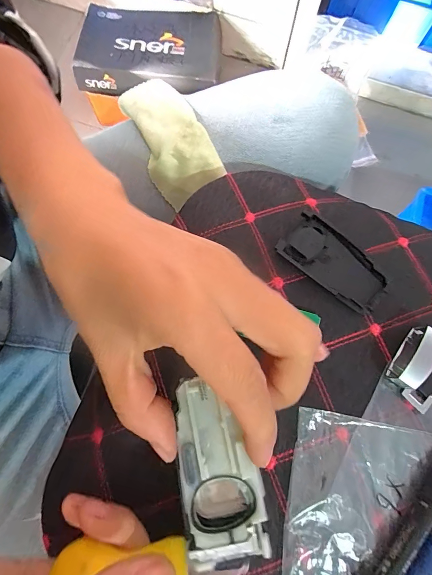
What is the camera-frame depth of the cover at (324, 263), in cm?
19.2
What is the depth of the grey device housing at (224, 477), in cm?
13.5
